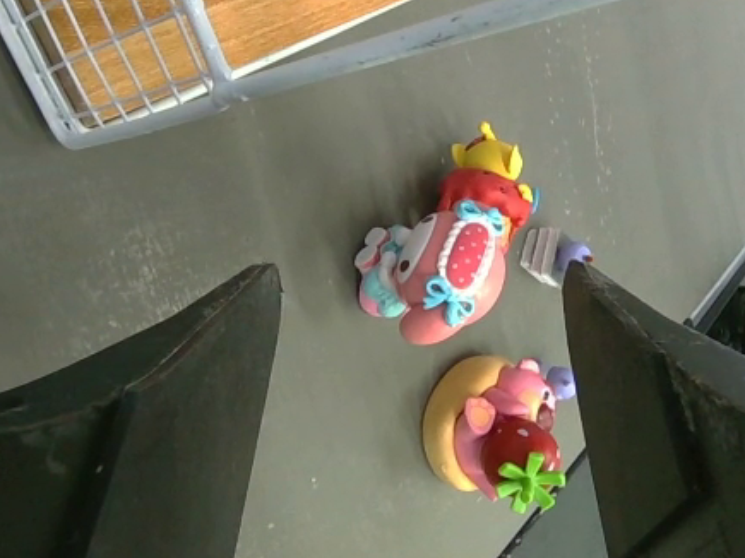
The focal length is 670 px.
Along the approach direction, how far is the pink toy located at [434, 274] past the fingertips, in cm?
4.3 cm

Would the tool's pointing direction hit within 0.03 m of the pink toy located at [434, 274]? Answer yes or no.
no

